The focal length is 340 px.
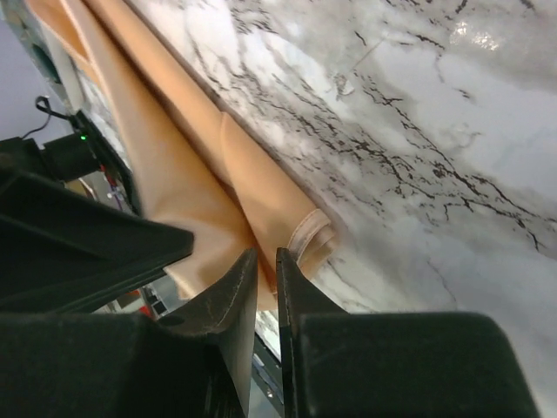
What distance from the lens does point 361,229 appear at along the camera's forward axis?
0.448 ft

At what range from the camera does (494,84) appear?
0.076 meters

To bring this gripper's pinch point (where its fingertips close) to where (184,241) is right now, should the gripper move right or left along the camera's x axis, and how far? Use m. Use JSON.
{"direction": "left", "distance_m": 0.039}

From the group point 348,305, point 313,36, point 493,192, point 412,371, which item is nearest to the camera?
point 412,371

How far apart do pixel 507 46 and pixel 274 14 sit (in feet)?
0.249

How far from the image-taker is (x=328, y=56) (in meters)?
0.108

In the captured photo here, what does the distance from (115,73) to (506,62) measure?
0.626 ft

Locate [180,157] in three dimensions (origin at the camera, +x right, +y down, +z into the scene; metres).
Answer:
(-0.054, -0.029, 0.185)

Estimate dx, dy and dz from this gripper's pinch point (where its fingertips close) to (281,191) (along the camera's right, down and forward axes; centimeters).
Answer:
(0.6, -2.8, 0.4)

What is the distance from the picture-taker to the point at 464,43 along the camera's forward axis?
0.077 meters

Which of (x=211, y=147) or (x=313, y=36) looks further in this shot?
(x=211, y=147)

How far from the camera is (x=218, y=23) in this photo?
14.4 centimetres

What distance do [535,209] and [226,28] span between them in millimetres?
128

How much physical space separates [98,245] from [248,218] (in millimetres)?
67

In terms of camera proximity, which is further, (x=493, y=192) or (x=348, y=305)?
(x=348, y=305)

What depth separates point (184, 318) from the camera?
7.5 centimetres

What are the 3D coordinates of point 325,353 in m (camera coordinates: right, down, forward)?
(0.004, 0.013, 0.032)

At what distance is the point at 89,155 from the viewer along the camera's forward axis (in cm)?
49.3

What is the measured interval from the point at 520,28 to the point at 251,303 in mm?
105

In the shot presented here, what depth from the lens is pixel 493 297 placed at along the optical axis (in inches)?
4.07

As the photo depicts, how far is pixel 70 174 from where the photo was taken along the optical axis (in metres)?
0.489

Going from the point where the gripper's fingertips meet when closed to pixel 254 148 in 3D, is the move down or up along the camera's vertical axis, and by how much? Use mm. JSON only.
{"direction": "up", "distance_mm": 49}

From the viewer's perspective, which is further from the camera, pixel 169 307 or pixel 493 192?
pixel 169 307

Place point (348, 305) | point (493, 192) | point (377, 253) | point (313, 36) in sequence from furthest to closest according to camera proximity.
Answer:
point (348, 305) → point (377, 253) → point (313, 36) → point (493, 192)

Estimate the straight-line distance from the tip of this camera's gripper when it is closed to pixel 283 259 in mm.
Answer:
25

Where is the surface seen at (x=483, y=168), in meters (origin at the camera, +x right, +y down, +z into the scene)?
(0.052, -0.011, 0.087)

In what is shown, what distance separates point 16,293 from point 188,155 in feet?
0.327
